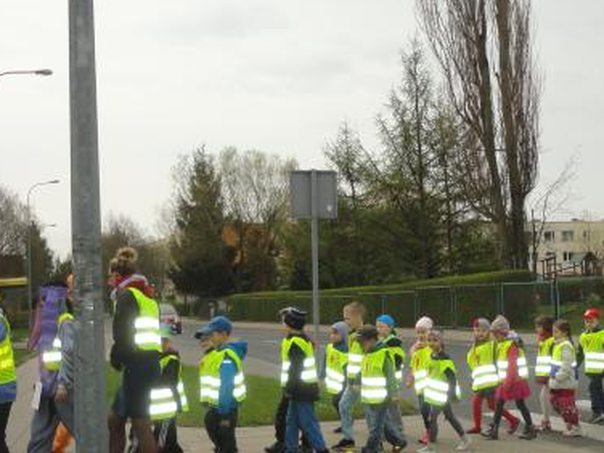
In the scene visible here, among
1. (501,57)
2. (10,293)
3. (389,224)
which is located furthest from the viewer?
(10,293)

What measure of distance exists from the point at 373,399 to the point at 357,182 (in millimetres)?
36384

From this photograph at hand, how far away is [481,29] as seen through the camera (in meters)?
35.0

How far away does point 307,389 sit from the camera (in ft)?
27.0

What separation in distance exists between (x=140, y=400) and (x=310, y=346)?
196 cm

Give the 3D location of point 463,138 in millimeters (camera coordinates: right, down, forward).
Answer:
(6345, -3428, 36198)

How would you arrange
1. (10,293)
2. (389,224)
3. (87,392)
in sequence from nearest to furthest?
(87,392)
(389,224)
(10,293)

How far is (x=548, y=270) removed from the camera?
128 feet

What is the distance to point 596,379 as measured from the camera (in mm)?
10569

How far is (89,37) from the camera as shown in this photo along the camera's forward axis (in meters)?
6.38

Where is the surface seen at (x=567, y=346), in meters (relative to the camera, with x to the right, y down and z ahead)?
(2.88, 1.30, 9.87)

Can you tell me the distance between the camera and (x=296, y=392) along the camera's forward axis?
8273 millimetres

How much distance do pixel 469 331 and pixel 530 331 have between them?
291 cm

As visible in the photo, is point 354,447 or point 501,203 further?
point 501,203

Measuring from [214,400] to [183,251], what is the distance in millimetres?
62914

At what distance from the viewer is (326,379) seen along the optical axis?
9.68m

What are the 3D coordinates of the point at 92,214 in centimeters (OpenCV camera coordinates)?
(-136, -8, 622)

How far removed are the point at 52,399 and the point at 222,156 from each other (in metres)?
66.2

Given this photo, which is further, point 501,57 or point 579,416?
point 501,57

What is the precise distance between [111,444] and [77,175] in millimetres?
2097

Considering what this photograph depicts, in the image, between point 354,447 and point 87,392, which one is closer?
point 87,392

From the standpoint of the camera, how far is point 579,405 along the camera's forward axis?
12.2 metres

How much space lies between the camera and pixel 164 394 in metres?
7.14
